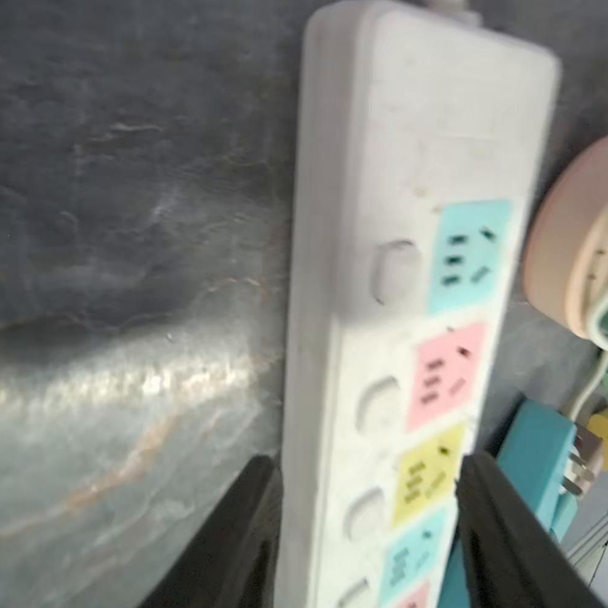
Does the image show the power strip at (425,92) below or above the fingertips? above
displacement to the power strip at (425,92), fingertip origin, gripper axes 1 centimeter right, 7 centimeters up, 4 centimeters forward
